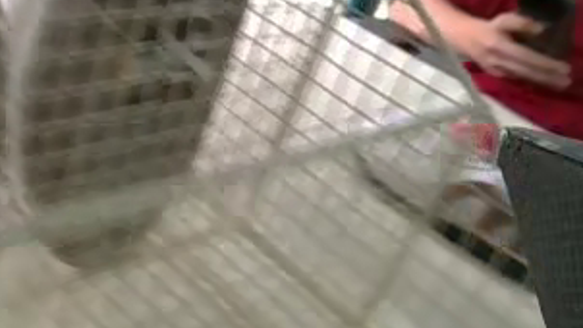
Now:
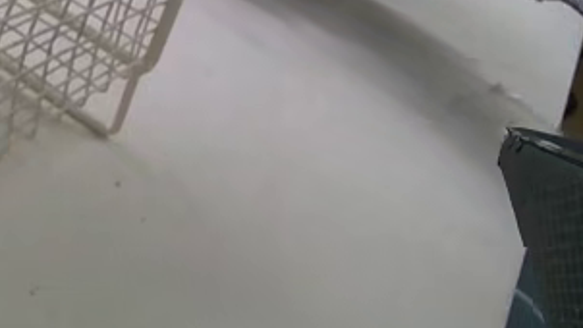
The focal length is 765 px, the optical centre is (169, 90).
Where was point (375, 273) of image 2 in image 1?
out of view
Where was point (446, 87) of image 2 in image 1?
out of view
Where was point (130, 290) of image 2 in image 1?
out of view
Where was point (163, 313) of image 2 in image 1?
out of view
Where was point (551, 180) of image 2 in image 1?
on the gripper
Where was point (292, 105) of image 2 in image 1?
out of view
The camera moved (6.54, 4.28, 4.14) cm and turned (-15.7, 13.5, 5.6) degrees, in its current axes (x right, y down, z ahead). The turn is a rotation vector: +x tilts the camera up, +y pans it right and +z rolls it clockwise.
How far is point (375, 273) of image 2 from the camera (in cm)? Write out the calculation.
In image 1: out of view, so can't triangulate
Depth ≈ 30.3 cm
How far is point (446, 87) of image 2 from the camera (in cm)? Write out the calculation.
In image 1: out of view, so can't triangulate
Depth ≈ 44.4 cm
